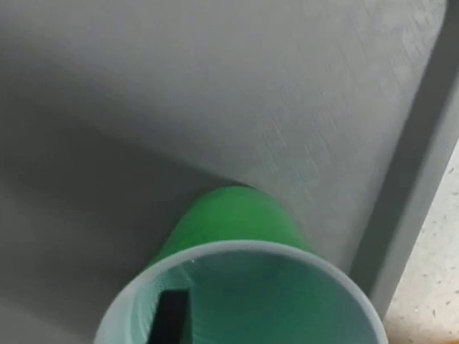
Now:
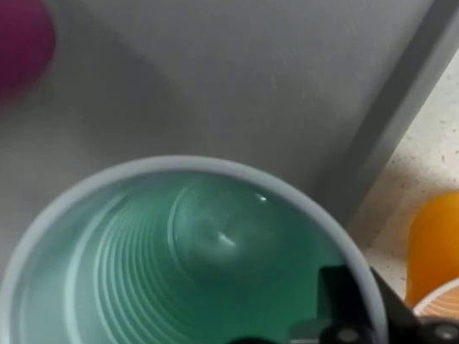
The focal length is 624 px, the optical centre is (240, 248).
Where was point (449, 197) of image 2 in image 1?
out of view
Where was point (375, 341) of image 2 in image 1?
on the gripper
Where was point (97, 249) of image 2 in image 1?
out of view
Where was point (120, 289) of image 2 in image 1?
out of view
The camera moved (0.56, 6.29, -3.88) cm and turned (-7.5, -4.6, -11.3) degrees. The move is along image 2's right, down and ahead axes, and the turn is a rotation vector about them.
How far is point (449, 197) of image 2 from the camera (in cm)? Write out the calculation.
In image 1: out of view, so can't triangulate
Depth by eye ≈ 35.2 cm
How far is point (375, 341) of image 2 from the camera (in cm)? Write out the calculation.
In image 1: it moves with the camera, so can't triangulate
Depth by eye ≈ 13.2 cm
